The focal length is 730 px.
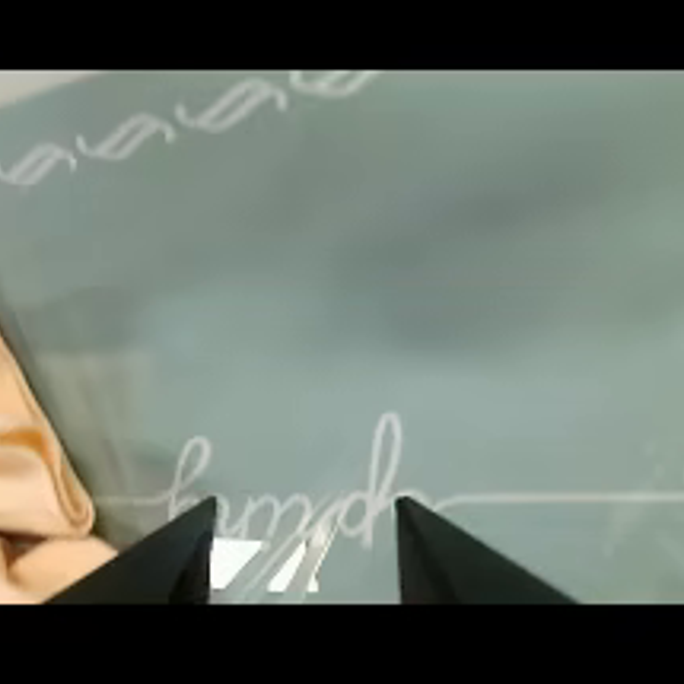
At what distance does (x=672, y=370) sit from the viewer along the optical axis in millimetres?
183

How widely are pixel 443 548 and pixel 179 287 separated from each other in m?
0.12

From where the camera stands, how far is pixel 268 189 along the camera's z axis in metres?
0.21

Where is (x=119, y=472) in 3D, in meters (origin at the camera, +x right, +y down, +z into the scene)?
(-0.084, 0.049, 0.269)

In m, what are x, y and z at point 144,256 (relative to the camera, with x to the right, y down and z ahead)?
(-0.063, -0.028, 0.232)

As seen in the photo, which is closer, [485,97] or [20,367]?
[485,97]

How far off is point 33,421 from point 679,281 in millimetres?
218

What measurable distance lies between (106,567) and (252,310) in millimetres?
100

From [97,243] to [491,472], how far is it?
14.4cm

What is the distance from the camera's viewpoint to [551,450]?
0.20 meters

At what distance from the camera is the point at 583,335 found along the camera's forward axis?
0.19 metres

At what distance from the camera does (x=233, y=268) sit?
0.726 ft

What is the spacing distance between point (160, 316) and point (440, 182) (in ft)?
0.34

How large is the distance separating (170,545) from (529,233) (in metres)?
0.11

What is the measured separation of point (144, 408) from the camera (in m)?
0.25

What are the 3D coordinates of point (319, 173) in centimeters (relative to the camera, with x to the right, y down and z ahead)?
(-0.6, -4.6, 20.2)

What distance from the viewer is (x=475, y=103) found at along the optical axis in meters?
0.18

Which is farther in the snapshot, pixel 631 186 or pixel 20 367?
pixel 20 367

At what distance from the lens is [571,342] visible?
191 millimetres

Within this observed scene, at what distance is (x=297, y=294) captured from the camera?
0.708ft

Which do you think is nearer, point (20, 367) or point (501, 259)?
point (501, 259)
